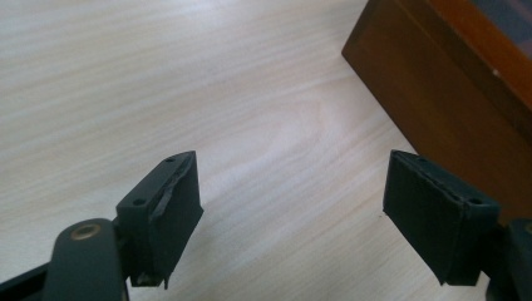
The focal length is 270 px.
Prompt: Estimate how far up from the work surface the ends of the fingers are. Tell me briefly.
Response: The drop is 1.2 inches.

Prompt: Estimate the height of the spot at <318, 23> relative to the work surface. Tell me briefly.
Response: Its height is 0.0 inches.

